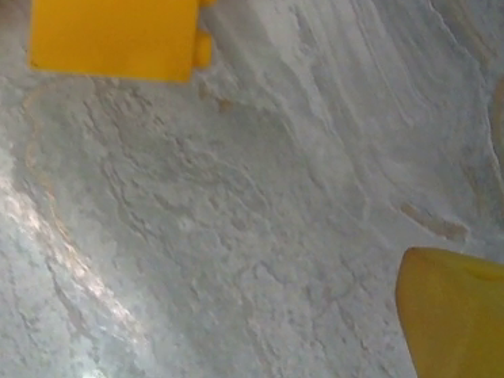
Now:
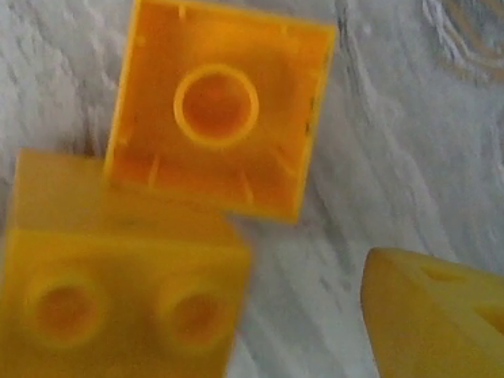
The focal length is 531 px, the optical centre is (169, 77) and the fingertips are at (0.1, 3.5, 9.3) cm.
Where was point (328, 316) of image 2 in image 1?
[270, 17]
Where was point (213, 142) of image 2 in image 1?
out of view
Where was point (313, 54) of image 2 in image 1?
out of view
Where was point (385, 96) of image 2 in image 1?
out of view
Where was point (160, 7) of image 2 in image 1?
out of view
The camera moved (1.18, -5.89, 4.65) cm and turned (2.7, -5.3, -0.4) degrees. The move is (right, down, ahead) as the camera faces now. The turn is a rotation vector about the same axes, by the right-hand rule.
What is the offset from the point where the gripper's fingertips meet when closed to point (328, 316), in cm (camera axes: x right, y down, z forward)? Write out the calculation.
In image 1: (270, 17)
Lens distortion: small
Corrected for the turn = (270, 17) rotated by (-2.7, 5.3, 0.4) degrees = (322, 42)
Parallax in y = 42 - 316 = -274 px
Pixels from centre = 42 - 77 = -35 px
Depth = (focal length * move down - pixels from centre * move ahead) / parallax = (531 * (-5.89) - (-35) * 4.65) / (-274) = (-3127.59 - (-162.75)) / (-274) = -2964.84 / (-274) = 10.8 cm
Right of the camera = (x - centre x) * depth / focal length = (328 - 169) * 10.8 / 531 = 3.2 cm
Down from the camera = (y - centre y) * depth / focal length = (316 - 77) * 10.8 / 531 = 4.9 cm
From the fingertips = (right, down, depth) - fingertips = (3.2, 4.9, 10.8) - (0.1, 3.5, 9.3) = (3.1, 1.4, 1.5) cm
Is that point where the fingertips would close? no
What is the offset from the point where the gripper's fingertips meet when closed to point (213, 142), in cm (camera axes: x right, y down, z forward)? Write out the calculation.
In image 1: out of view, so can't triangulate
Estimated depth ~ 8.5 cm
Right of the camera = (x - centre x) * depth / focal length = (213 - 169) * 8.5 / 531 = 0.7 cm
Down from the camera = (y - centre y) * depth / focal length = (142 - 77) * 8.5 / 531 = 1.0 cm
From the fingertips = (right, down, depth) - fingertips = (0.7, 1.0, 8.5) - (0.1, 3.5, 9.3) = (0.6, -2.5, -0.8) cm
Is that point where the fingertips would close? no
